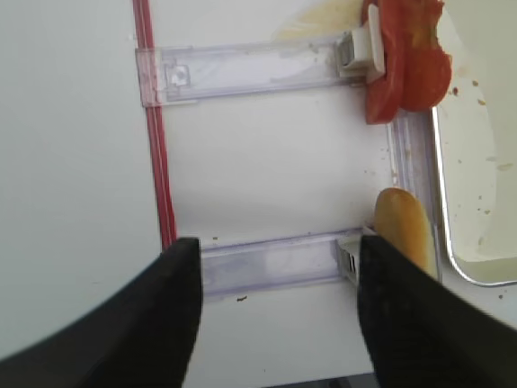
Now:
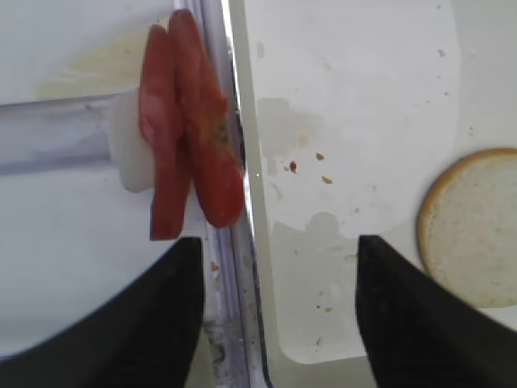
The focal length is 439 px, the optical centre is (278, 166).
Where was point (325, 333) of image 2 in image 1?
[485, 235]
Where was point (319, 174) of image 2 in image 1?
[475, 97]
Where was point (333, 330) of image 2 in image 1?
[491, 232]
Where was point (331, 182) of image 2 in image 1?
[484, 104]
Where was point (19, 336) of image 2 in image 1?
[245, 228]
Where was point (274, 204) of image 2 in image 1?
[441, 121]
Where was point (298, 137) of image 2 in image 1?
[458, 68]
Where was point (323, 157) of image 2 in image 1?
[477, 84]
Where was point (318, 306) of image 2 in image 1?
[479, 209]
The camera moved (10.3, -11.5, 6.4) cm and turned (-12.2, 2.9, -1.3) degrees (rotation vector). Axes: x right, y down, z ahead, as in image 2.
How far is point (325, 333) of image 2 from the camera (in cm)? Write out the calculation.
Same point in image 1: (485, 235)
Lens distortion: small
Corrected for the turn = (485, 235) rotated by (12.2, -2.9, 1.3) degrees = (456, 145)
Shift in y = 145 − 333 = -188 px
Pixels from centre = 145 − 166 = -21 px
Depth = (focal length × move down − pixels from centre × move ahead) / shift = (439 × (-11.5) − (-21) × 6.4) / (-188) = (-5048.5 − (-134.4)) / (-188) = -4914.1 / (-188) = 26.1 cm
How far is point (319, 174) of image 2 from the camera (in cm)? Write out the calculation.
Same point in image 1: (475, 97)
Lens distortion: small
Corrected for the turn = (475, 97) rotated by (12.2, -2.9, 1.3) degrees = (462, 4)
Shift in y = 4 − 174 = -170 px
Pixels from centre = 4 − 166 = -162 px
Depth = (focal length × move down − pixels from centre × move ahead) / shift = (439 × (-11.5) − (-162) × 6.4) / (-170) = (-5048.5 − (-1036.8)) / (-170) = -4011.7 / (-170) = 23.6 cm
